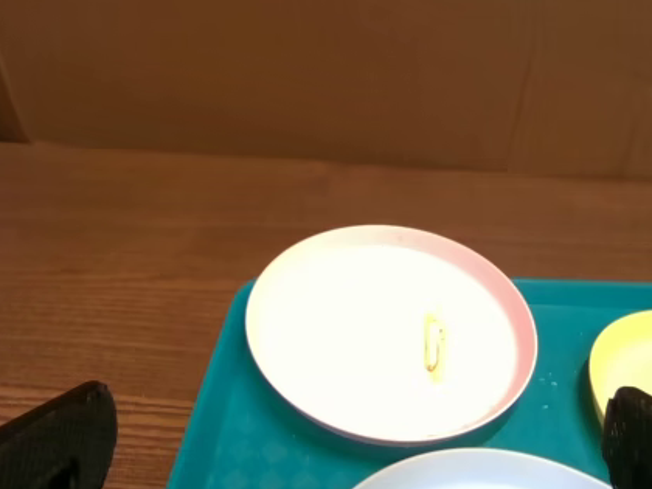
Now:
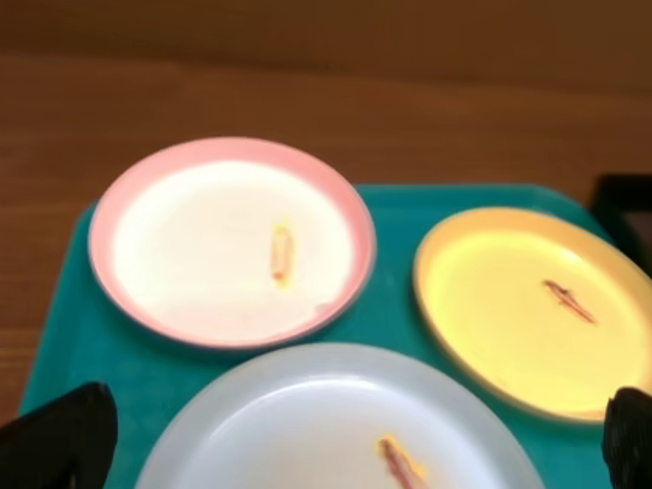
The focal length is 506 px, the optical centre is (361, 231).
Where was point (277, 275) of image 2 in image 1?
[430, 368]
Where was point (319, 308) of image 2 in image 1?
[478, 408]
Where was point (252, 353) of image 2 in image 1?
[406, 451]
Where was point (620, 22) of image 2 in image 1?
out of view
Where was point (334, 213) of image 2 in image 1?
[491, 304]
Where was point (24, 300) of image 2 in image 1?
[180, 370]
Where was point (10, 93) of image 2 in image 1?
[186, 185]
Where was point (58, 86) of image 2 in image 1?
[225, 179]
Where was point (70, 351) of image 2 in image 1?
[218, 427]
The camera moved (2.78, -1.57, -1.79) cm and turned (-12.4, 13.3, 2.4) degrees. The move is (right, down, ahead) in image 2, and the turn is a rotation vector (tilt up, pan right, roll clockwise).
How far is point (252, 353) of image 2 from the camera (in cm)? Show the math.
In image 1: (406, 451)
Lens distortion: small
Corrected for the turn = (406, 451) rotated by (12.4, -13.3, -2.4) degrees = (295, 331)
Disparity in x = 295 - 252 = 43 px
Pixels from centre = 295 - 361 = -66 px
Depth = (focal length * move right - pixels from centre * move ahead) / disparity = (506 * 2.78 - (-66) * (-1.79)) / 43 = (1406.68 - 118.14) / 43 = 1288.54 / 43 = 30.0 cm
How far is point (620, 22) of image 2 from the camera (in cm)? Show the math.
In image 1: out of view, so can't triangulate
Depth: about 62.9 cm
